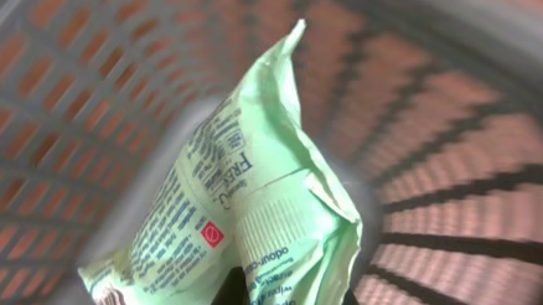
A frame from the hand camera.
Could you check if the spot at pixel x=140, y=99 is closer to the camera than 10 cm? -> No.
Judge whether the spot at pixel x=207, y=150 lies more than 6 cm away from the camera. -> Yes.
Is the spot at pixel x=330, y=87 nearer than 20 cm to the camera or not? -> No.
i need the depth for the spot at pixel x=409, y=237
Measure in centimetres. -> 29.2
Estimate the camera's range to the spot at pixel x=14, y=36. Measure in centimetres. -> 19.7
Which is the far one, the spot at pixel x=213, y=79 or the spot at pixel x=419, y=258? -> spot at pixel x=213, y=79
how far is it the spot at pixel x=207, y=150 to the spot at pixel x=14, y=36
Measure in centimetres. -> 16.4
